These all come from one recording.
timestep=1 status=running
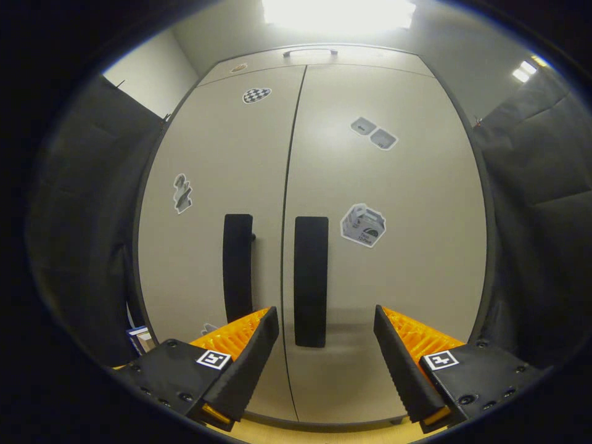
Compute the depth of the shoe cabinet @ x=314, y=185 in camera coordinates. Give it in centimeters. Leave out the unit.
21.7
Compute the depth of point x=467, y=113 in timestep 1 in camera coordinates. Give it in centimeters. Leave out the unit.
49.0
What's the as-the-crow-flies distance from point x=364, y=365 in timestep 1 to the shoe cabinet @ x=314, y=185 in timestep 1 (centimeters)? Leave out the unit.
25.7
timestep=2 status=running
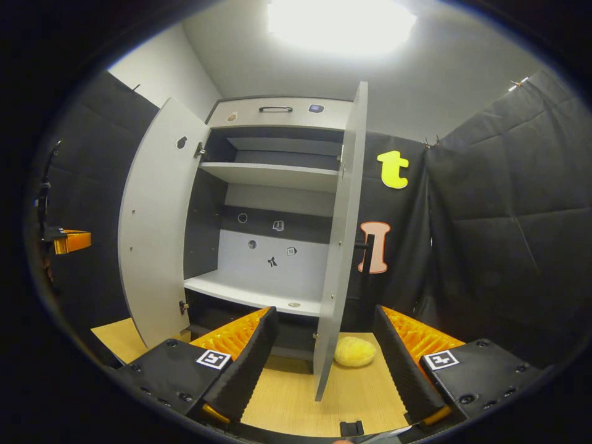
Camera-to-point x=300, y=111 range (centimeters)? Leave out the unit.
48.1
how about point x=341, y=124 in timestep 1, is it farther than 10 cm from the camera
Yes
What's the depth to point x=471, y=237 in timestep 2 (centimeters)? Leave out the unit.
50.9
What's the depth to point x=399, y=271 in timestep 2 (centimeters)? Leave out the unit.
86.4
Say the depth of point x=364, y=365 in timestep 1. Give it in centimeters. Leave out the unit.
17.2
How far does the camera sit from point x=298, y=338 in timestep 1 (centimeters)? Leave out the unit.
17.0
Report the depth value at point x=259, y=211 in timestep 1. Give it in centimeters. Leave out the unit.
22.4
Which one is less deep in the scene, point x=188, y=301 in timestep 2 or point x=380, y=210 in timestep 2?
point x=188, y=301 in timestep 2
